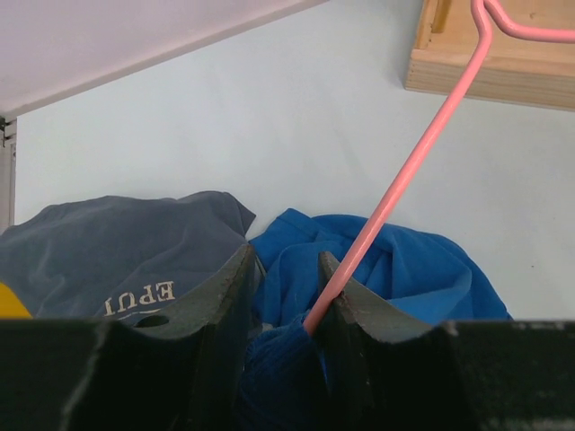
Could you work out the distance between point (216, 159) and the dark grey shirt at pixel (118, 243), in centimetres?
16.7
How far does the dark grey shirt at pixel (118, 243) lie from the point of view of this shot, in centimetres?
35.7
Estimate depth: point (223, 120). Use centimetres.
48.2
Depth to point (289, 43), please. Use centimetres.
51.3
